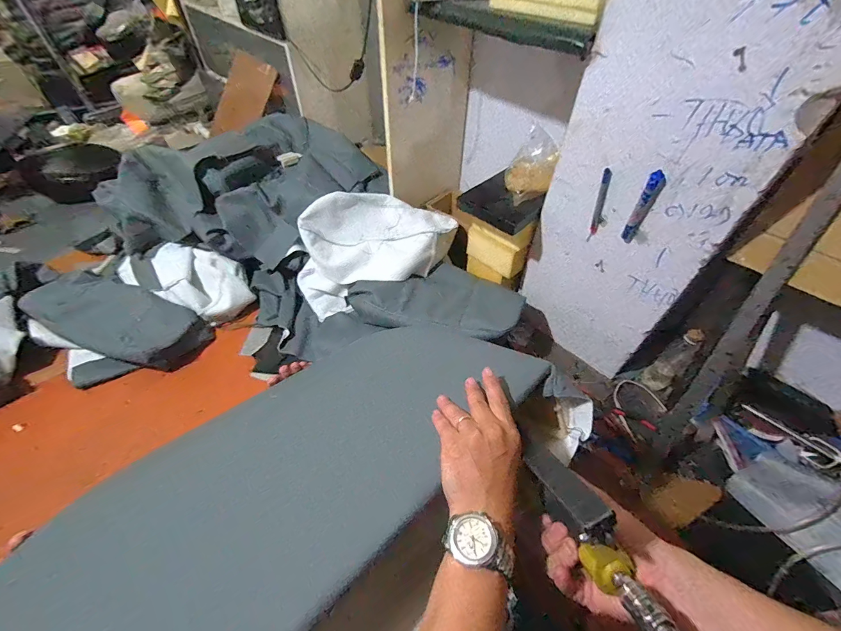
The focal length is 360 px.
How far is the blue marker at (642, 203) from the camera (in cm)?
66.2
